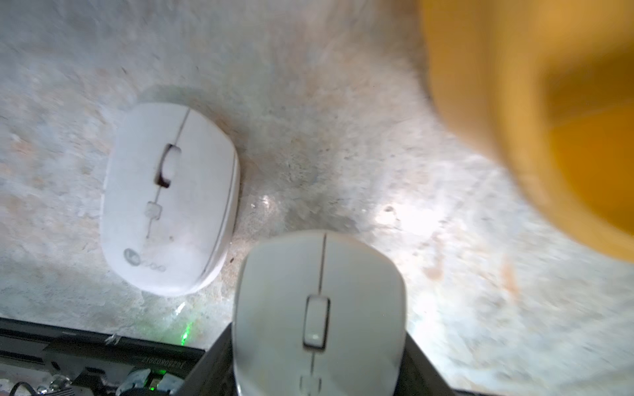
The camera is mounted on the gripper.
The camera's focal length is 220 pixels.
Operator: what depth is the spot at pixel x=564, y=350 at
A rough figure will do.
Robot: 14 cm
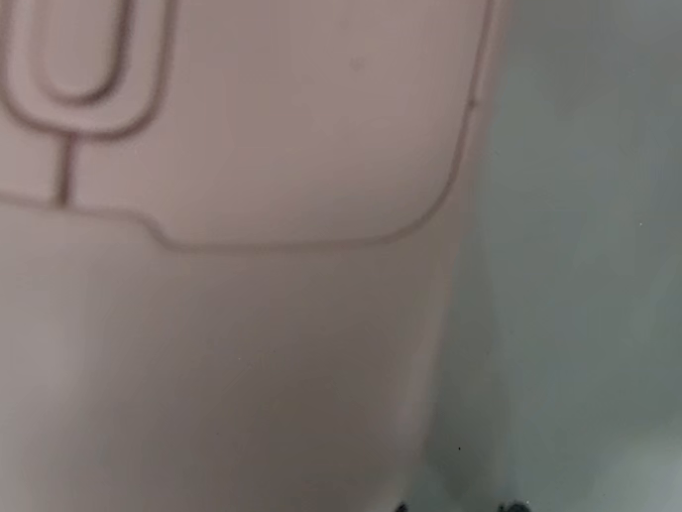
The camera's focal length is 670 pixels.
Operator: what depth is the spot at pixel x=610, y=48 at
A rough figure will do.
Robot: 8 cm
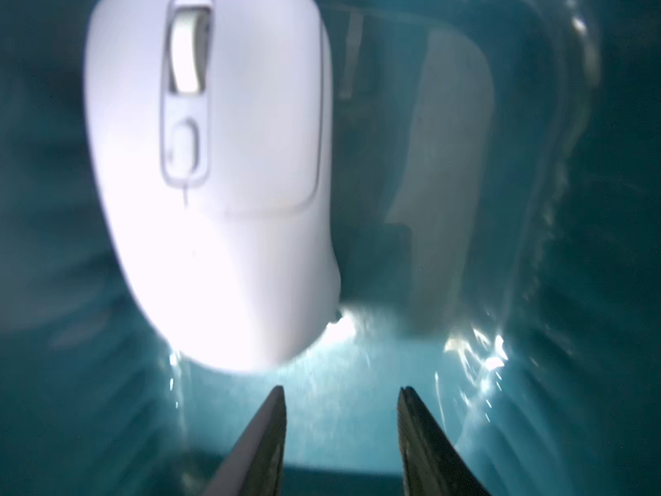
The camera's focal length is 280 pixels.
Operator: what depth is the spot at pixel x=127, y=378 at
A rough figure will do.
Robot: 10 cm
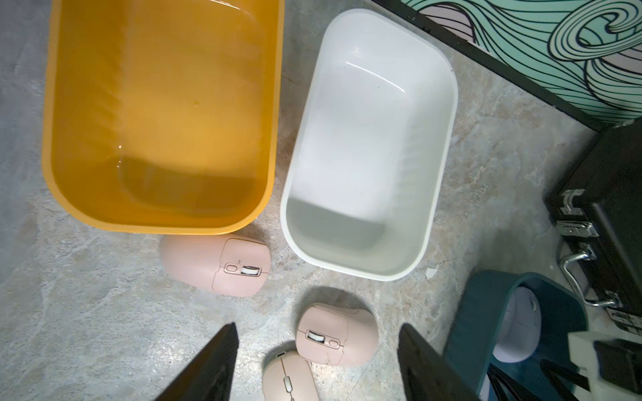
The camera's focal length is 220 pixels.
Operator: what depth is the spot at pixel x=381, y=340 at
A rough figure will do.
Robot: 30 cm
